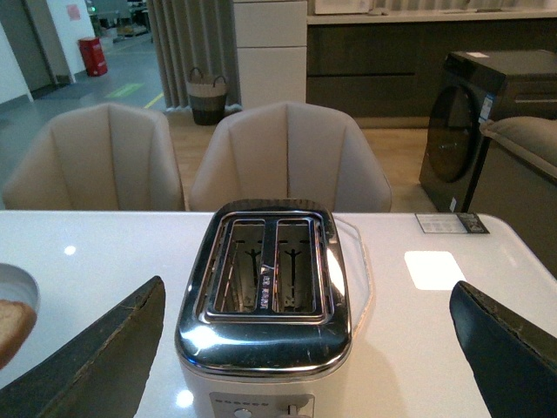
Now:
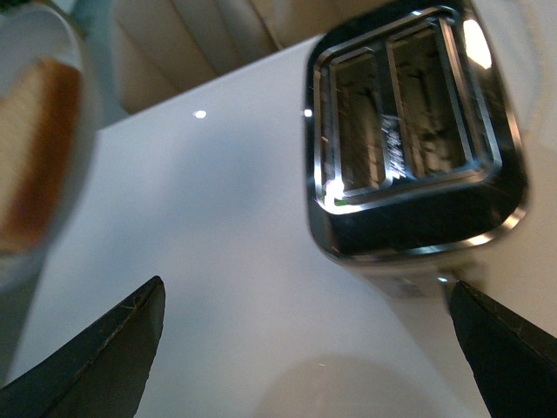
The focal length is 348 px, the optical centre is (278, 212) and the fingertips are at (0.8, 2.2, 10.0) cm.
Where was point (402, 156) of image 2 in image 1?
[269, 293]
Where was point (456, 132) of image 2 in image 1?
[310, 293]
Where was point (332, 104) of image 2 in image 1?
[225, 247]
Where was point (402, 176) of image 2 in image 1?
[265, 307]
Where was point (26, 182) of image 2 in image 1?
out of view
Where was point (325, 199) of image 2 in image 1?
[198, 312]
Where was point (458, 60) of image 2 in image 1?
[319, 246]
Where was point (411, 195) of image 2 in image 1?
[268, 322]
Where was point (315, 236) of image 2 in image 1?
[181, 339]
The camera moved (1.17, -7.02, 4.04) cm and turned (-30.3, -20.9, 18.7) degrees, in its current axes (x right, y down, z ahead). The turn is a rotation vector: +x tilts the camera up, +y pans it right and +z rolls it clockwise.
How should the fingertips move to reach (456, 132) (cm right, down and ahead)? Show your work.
Same point in image 1: (310, 293)
Lens distortion: small
Without the rotation = (310, 293) rotated by (30.3, 20.9, -18.7) degrees = (449, 63)
Parallax in y = 63 - 132 = -69 px
Pixels from centre = 63 - 212 = -149 px
Depth = (focal length × move down - pixels from centre × move ahead) / parallax = (348 × (-7.02) - (-149) × 4.04) / (-69) = (-2442.96 - (-601.96)) / (-69) = -1841 / (-69) = 26.7 cm
Right of the camera ≈ 13.8 cm
Down from the camera ≈ -6.2 cm
From the fingertips = (right, down, depth) - fingertips = (13.8, -6.2, 26.7) - (0.8, 2.2, 10.0) = (13.0, -8.4, 16.7) cm
Is that point where the fingertips would close? no
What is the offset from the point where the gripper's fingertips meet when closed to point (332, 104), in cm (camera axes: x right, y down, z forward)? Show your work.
Same point in image 1: (225, 247)
Lens distortion: small
Without the rotation = (225, 247) rotated by (30.3, 20.9, -18.7) degrees = (338, 48)
Parallax in y = 48 - 104 = -56 px
Pixels from centre = 48 - 212 = -164 px
Depth = (focal length × move down - pixels from centre × move ahead) / parallax = (348 × (-7.02) - (-164) × 4.04) / (-56) = (-2442.96 - (-662.56)) / (-56) = -1780.4 / (-56) = 31.8 cm
Right of the camera = (x - centre x) × depth / focal length = (332 - 278) × 31.8 / 348 = 4.9 cm
Down from the camera = (y - centre y) × depth / focal length = (104 - 212) × 31.8 / 348 = -9.9 cm
From the fingertips = (right, down, depth) - fingertips = (4.9, -9.9, 31.8) - (0.8, 2.2, 10.0) = (4.1, -12.1, 21.8) cm
Is that point where the fingertips would close? no
